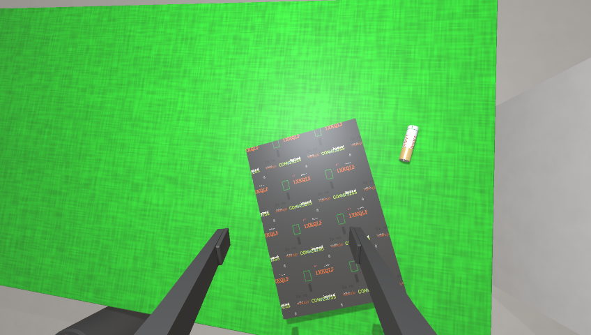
pixel <477, 291> vertical offset from gripper line, end-effector frame: down by 7.1 inches
gripper advance to level with the battery near <408, 143>: 8.5 inches
lateral correction for the book near <318, 217>: right by 1.4 inches
forward gap from the gripper tips along the gripper's pointing direction to pixel <477, 291>: 5.4 inches
